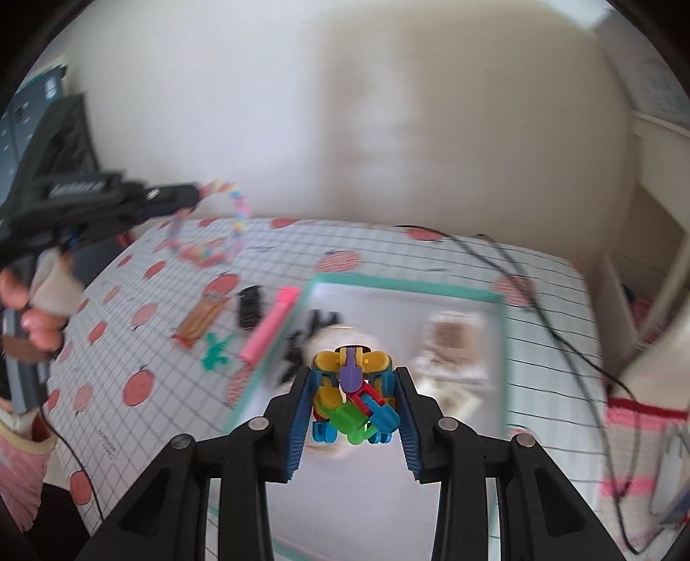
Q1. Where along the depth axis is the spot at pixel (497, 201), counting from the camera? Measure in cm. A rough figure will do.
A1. 38 centimeters

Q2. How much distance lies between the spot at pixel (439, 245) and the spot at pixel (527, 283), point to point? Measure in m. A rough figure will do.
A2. 0.15 meters

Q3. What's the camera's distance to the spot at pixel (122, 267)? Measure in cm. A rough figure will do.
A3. 59 centimeters

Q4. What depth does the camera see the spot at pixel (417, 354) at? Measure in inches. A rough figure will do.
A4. 10 inches

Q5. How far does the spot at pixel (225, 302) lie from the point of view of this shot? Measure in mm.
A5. 366 millimeters

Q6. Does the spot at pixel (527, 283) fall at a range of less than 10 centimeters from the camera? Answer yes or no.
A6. no

